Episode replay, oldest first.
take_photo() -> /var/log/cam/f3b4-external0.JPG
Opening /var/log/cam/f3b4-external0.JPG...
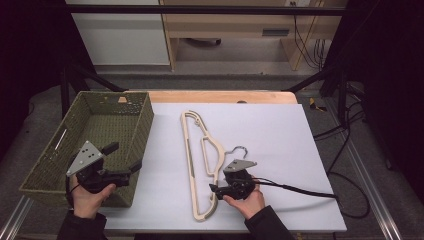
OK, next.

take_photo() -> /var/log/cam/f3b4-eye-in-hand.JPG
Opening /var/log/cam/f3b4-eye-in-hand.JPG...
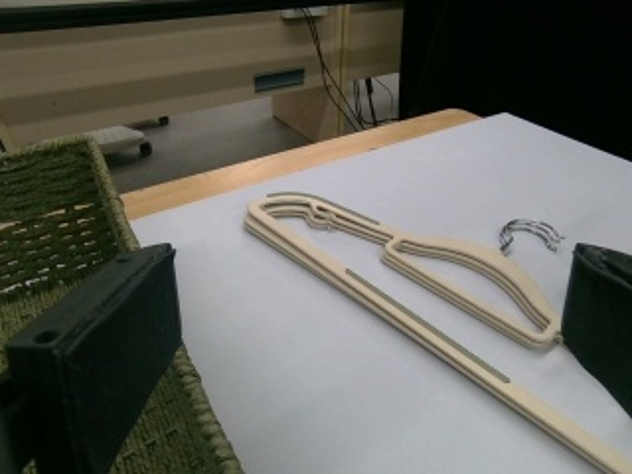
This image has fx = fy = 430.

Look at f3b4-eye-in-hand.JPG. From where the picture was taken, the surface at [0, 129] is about 123 cm away.
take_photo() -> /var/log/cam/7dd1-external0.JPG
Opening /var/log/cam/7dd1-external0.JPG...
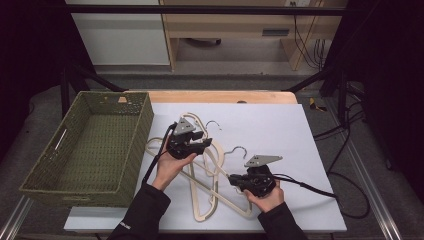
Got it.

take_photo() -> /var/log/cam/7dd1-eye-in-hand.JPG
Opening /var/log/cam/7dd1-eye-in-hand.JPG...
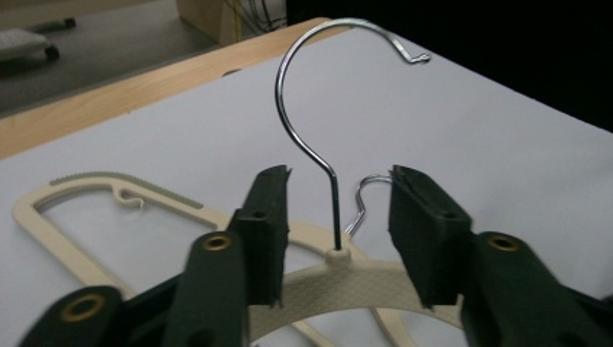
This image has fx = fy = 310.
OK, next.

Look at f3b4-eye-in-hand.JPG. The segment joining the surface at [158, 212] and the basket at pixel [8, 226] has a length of 15 cm.
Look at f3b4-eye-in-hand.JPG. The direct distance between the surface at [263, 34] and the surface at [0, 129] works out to 85 cm.
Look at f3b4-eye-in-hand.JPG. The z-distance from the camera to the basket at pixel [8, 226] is 32 cm.
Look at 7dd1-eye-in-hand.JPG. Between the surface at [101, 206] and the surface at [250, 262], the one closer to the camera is the surface at [250, 262].
